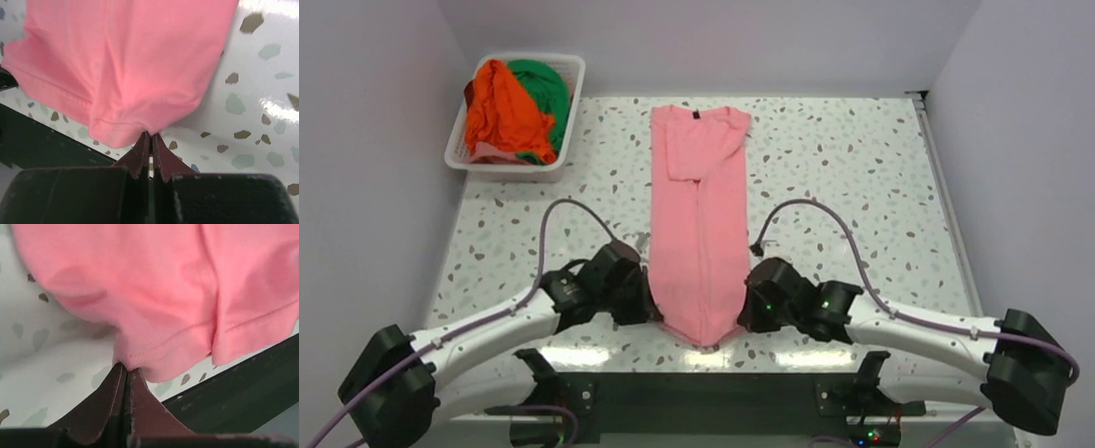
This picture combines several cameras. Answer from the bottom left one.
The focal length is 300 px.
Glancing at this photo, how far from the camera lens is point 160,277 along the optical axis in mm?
179

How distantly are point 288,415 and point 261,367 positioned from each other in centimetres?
13.5

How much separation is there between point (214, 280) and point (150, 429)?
178 mm

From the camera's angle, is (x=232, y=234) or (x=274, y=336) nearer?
(x=232, y=234)

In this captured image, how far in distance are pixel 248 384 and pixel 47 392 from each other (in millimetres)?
206

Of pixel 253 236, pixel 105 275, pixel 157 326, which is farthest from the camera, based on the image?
pixel 253 236

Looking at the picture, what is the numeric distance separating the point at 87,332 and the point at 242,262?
12.1 centimetres

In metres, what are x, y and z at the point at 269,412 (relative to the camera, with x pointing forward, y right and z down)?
(0.359, 0.144, 0.091)

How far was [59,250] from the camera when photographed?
0.467ft

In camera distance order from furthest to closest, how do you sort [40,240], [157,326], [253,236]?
[253,236], [157,326], [40,240]

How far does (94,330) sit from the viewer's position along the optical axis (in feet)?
0.59

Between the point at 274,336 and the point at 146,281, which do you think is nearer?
the point at 146,281

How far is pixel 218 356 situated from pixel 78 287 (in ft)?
0.39

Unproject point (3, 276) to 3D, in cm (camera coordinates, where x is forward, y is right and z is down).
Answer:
(13.8, -7.0, -2.9)

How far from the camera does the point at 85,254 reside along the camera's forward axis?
0.15 m

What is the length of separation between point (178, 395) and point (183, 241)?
0.13 metres

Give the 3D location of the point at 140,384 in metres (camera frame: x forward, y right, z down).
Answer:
(0.113, -0.003, 0.018)

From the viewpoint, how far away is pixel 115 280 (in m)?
0.17

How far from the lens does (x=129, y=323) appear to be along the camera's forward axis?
0.565ft

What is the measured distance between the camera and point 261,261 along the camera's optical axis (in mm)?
219

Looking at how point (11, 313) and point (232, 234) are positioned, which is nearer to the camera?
point (11, 313)

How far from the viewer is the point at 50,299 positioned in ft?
0.51

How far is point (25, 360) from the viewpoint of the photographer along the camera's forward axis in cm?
16.4
